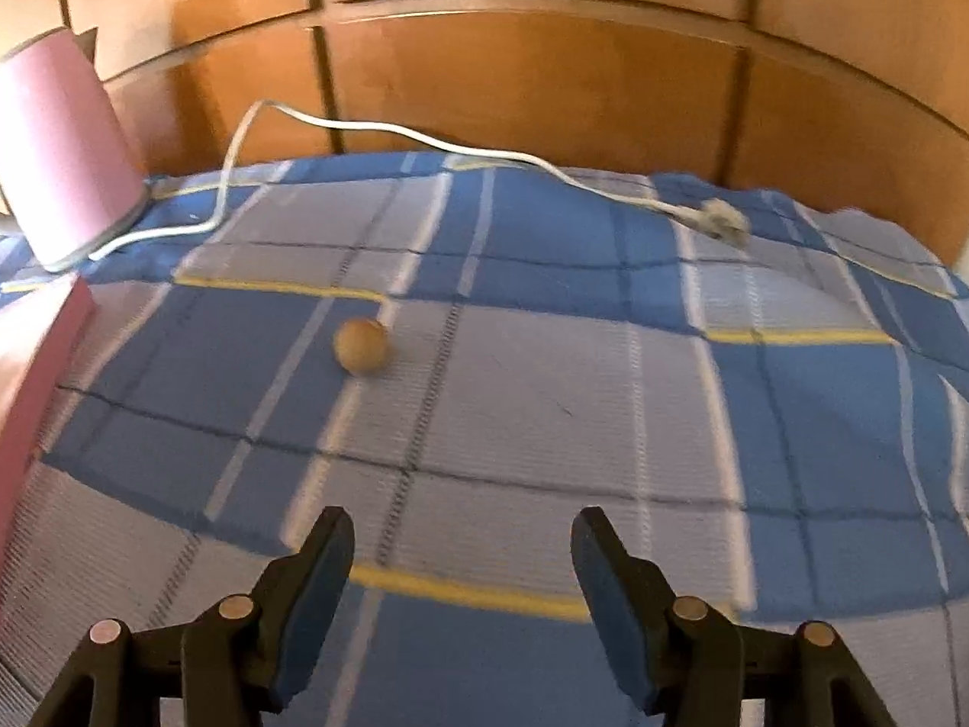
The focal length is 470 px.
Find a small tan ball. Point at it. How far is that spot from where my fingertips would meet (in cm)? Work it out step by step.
Where the fingertips would meet: at (465, 518), depth ≈ 12.9 cm
Small tan ball: at (363, 348), depth ≈ 21.2 cm
Forward = object depth - fingertip depth = 21.2 - 12.9 = 8.3 cm
Right of the fingertips ≈ -4.6 cm
Down from the fingertips ≈ -5.5 cm
Distance = sqrt(forward^2 + right^2 + down^2) = sqrt(8.3^2 + (-4.6)^2 + (-5.5)^2) = 11.0 cm
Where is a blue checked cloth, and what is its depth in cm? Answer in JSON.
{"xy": [804, 420], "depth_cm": 18.9}
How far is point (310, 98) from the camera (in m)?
0.386
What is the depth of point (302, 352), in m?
0.233
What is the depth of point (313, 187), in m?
0.367
